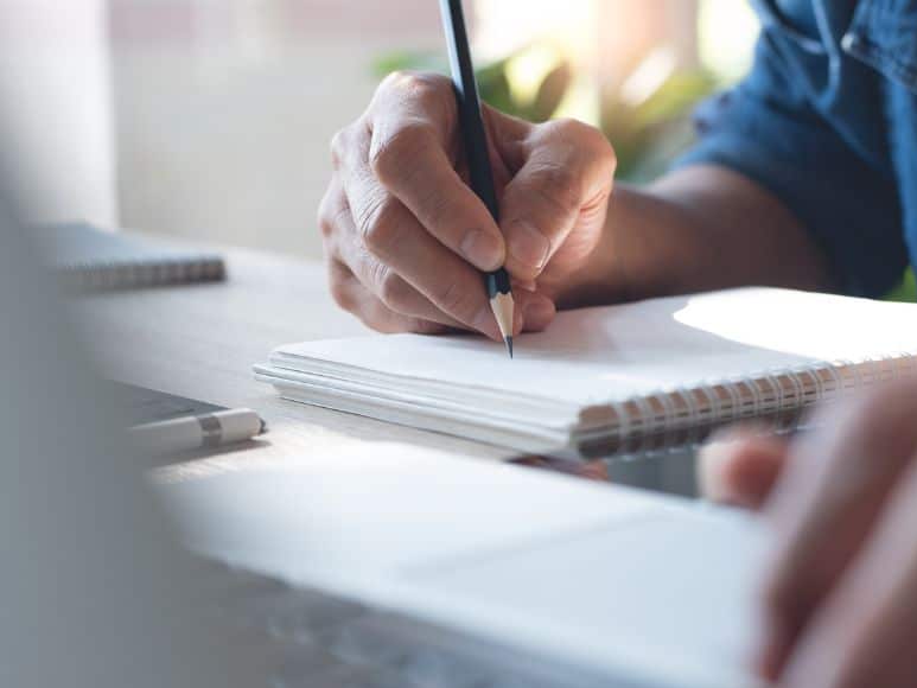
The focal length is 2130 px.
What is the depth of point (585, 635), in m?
0.410
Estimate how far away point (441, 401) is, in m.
0.586
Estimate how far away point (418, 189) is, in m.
0.668
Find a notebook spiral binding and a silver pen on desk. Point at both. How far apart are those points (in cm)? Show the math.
Notebook spiral binding: at (769, 396), depth ≈ 57.5 cm
Silver pen on desk: at (198, 432), depth ≈ 56.7 cm
Difference across the image ≈ 15.3 cm
Depth difference = 57.5 - 56.7 = 0.8 cm
Distance = sqrt(difference across the image^2 + depth difference^2) = sqrt(15.3^2 + 0.8^2) = 15.3 cm
